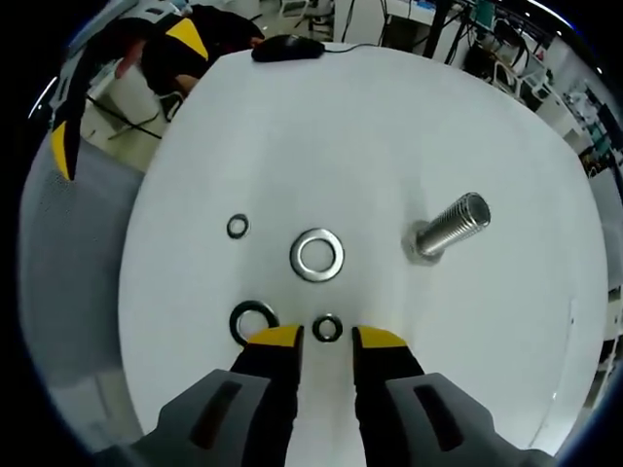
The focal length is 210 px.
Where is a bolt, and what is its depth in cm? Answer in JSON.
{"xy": [448, 229], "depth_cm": 8.9}
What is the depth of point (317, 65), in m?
0.203
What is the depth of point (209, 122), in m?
0.176
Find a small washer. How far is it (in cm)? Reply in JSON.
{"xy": [327, 328], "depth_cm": 12.0}
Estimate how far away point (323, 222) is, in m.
0.140
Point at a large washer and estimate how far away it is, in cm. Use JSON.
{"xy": [316, 254], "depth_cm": 13.4}
